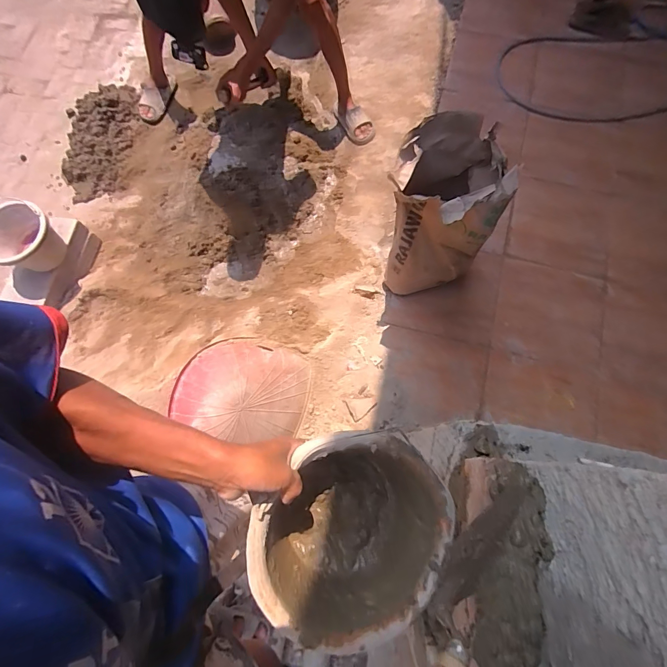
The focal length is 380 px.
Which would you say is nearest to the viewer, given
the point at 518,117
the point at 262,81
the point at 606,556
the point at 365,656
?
the point at 606,556

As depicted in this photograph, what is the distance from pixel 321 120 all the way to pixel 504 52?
0.860m

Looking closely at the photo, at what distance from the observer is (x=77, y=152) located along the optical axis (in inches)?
66.42

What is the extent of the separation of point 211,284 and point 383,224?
786mm

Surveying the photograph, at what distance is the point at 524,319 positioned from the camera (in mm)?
1362

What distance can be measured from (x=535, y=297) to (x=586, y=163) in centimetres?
63.2

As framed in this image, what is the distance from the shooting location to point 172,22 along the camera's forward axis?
1.061 metres

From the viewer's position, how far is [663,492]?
28.6 cm

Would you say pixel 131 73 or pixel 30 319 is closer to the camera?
pixel 30 319

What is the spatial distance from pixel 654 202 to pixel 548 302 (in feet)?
1.870

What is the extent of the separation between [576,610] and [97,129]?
7.323ft

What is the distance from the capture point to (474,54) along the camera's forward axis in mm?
1690

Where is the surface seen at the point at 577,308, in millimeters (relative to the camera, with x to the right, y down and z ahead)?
(884, -91, 1367)

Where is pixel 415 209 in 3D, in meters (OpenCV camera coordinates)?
(0.243, -0.368, 1.120)

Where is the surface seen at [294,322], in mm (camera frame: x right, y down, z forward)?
(-142, -40, 1368)

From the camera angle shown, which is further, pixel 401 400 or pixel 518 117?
pixel 518 117

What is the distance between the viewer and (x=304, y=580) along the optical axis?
0.512 metres

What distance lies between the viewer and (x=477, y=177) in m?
1.109

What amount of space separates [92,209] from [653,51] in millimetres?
2490

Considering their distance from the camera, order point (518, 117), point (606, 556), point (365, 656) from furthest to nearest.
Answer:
point (518, 117) > point (365, 656) > point (606, 556)

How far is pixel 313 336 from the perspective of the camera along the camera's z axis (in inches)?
52.91

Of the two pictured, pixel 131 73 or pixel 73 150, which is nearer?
pixel 73 150

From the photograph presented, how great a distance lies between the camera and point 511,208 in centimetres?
148.8
